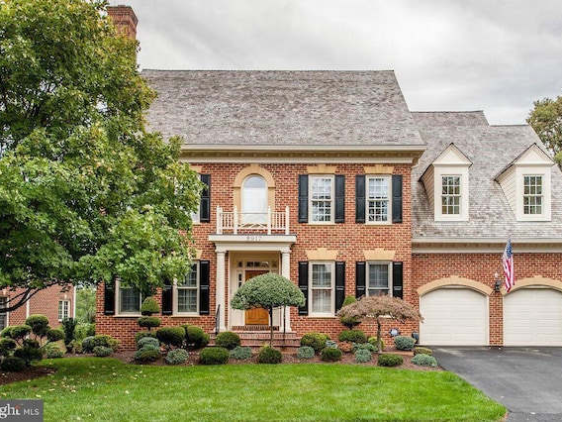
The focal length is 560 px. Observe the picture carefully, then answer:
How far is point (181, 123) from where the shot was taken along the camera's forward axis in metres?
19.7

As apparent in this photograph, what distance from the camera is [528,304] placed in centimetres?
1899

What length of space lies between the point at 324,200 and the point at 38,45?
32.8ft

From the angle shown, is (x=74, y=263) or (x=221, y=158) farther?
(x=221, y=158)

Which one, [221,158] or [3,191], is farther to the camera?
[221,158]

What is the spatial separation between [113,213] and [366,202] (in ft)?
29.6

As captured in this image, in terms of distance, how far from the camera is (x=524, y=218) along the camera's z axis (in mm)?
19383

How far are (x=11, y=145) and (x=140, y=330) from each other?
8.21 metres

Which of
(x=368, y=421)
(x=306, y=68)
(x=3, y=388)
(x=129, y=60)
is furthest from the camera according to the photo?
(x=306, y=68)

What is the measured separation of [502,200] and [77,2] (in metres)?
15.4

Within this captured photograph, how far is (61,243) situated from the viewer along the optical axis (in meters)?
12.1

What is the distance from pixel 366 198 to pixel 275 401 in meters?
9.76

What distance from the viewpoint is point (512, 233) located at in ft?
62.2

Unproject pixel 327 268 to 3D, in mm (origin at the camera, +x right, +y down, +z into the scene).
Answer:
(1534, 1929, 18536)

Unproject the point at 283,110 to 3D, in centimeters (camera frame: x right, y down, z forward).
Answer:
(9, -366, 2028)

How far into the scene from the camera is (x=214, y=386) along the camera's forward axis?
11.4 meters

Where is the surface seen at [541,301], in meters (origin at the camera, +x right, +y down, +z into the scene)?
(8.97, 3.11, 18.98)

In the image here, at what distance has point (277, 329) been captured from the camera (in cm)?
1805

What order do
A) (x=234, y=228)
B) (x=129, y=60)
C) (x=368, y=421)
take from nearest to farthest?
(x=368, y=421) < (x=129, y=60) < (x=234, y=228)

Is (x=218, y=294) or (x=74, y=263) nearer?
(x=74, y=263)

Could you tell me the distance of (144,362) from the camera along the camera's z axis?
48.4ft

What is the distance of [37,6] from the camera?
36.8 feet

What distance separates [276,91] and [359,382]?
12.8 metres
